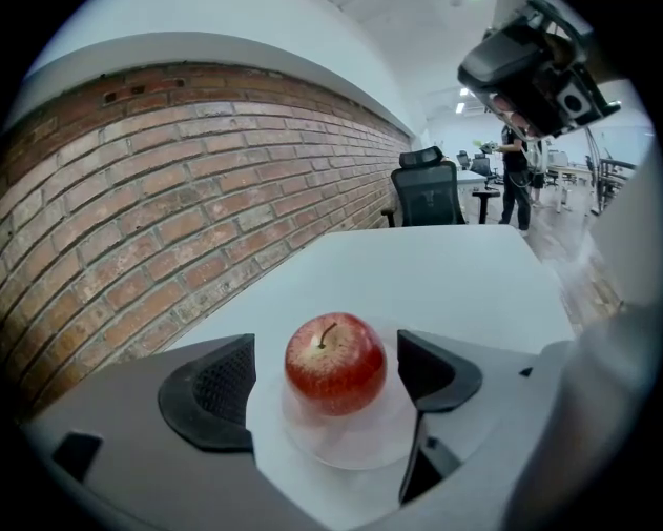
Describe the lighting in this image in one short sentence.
The scene is brightly and evenly lit.
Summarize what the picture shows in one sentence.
A wide-angle view from a gripper shows a red apple on a pale plate between its jaws on a white table, with a brick wall and an office in the background.
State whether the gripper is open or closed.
The gripper is open.
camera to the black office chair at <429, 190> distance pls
102.9 centimeters
